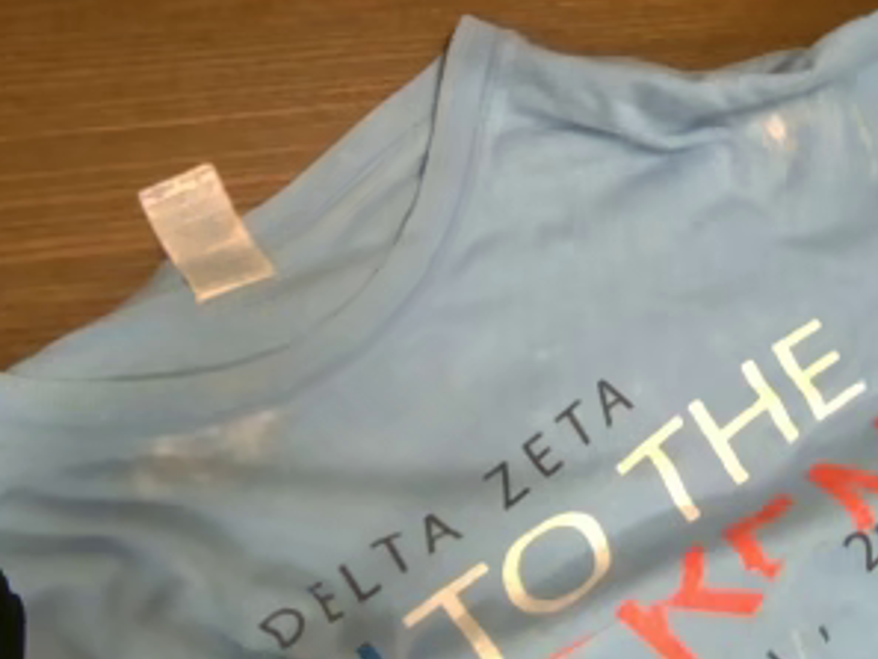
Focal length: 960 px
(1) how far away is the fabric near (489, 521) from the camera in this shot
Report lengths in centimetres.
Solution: Depth: 31.9 centimetres.
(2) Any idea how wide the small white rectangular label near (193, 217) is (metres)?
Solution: Looks like 0.027 metres.
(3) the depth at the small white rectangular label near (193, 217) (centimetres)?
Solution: That's 32.4 centimetres.
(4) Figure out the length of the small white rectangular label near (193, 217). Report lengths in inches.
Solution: It measures roughly 1.7 inches.
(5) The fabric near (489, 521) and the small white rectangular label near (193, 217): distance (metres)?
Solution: About 0.142 metres apart.
